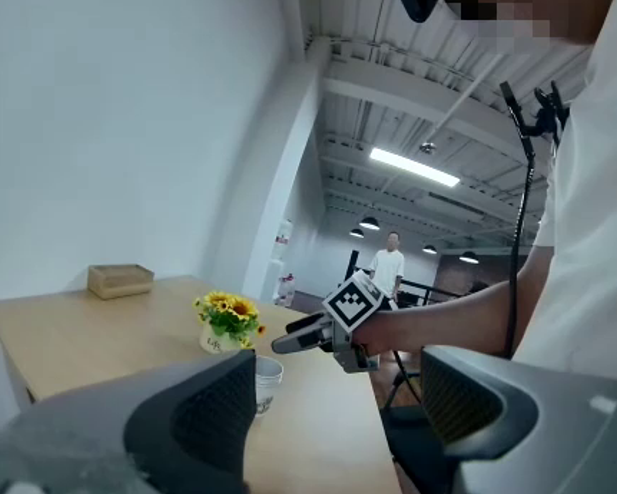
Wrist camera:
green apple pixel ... Not visible
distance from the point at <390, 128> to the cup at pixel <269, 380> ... 11 feet
